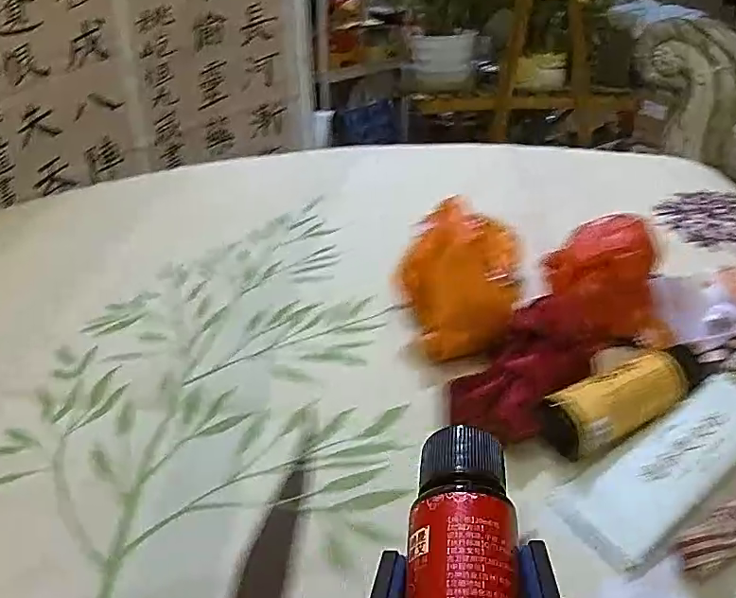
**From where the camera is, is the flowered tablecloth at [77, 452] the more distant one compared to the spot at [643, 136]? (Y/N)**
N.

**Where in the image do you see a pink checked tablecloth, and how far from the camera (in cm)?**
Not in this picture.

